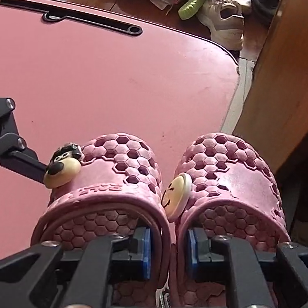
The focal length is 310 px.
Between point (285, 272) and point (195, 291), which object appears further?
point (195, 291)

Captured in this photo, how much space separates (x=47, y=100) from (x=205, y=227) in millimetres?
270

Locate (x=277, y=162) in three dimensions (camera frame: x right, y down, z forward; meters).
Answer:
(0.112, 0.008, 0.265)

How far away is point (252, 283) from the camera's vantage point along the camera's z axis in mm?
68

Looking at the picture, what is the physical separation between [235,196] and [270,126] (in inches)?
8.02

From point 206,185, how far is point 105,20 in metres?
0.369

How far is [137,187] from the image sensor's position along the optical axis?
0.141 meters

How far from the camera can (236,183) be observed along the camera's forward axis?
0.474 ft

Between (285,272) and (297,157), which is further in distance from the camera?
(297,157)

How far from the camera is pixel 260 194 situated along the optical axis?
5.56 inches

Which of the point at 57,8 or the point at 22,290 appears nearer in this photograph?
the point at 22,290

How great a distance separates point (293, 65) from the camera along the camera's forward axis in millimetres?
274

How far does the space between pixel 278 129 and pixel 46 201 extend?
0.764 feet

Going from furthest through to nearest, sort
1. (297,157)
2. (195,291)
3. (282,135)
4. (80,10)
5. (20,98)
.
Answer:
1. (80,10)
2. (20,98)
3. (282,135)
4. (297,157)
5. (195,291)

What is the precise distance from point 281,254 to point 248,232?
0.044 meters

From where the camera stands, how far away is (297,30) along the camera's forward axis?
0.910ft

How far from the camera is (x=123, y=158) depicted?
160 millimetres

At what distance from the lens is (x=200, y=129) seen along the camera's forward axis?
32.8cm

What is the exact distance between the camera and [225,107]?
0.347 metres

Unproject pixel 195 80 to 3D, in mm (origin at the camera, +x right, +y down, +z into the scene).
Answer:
(50, -89, 368)

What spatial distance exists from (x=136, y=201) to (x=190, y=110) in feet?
0.750

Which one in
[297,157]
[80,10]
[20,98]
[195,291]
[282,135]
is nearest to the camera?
[195,291]

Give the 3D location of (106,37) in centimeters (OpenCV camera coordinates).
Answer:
(-6.7, -16.2, 40.6)
